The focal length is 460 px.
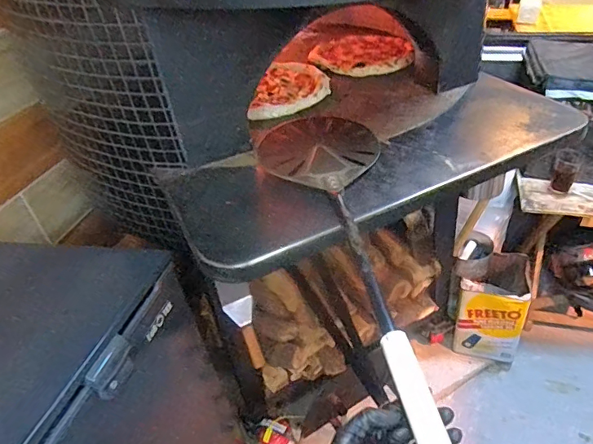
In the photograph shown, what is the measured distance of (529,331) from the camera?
5.917 feet

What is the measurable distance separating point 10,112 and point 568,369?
2.054 m

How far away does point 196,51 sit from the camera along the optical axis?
77.3cm

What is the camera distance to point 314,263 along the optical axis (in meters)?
1.403

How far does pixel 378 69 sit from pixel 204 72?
1.725 feet

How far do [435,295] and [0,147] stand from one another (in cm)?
138.8

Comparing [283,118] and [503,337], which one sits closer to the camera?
[283,118]

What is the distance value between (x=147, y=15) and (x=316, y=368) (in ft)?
3.509

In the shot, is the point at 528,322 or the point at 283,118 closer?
the point at 283,118

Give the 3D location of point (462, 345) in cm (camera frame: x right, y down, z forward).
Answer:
(62.9, 46.5, 169.0)

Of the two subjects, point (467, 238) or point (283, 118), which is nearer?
point (283, 118)

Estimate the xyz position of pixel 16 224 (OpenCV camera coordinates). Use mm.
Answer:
(-812, 5, 1484)

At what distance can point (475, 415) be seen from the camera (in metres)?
1.605

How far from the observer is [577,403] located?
5.167 feet

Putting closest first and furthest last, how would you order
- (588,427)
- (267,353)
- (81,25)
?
(81,25) < (267,353) < (588,427)

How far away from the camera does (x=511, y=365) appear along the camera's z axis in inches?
66.64

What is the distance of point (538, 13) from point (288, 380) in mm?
2179

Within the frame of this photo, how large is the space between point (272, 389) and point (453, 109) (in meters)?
0.928

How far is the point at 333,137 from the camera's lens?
88.9 centimetres

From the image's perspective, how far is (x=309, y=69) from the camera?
46.68 inches

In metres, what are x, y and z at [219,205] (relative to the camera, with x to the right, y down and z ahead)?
(-0.122, -0.027, 0.769)

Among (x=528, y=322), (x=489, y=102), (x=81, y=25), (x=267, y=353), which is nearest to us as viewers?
(x=81, y=25)

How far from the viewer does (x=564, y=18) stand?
2242mm
